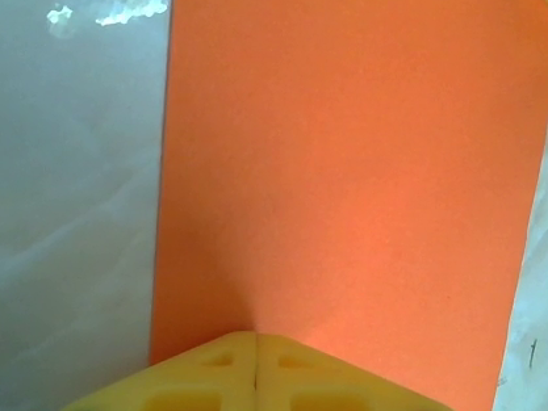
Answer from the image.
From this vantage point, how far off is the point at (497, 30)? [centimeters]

10.4 cm.

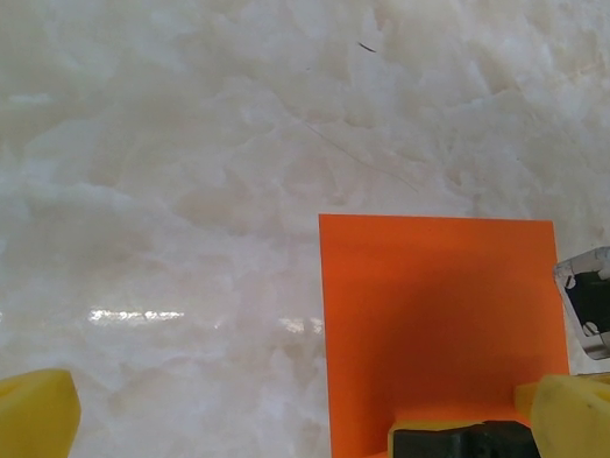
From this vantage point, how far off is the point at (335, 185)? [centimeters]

23.2 cm.

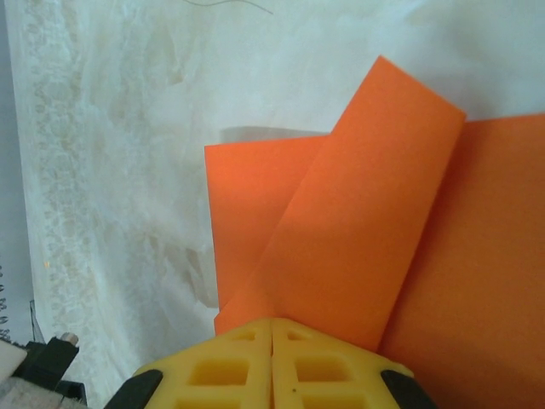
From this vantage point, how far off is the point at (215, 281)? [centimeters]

12.1 cm.

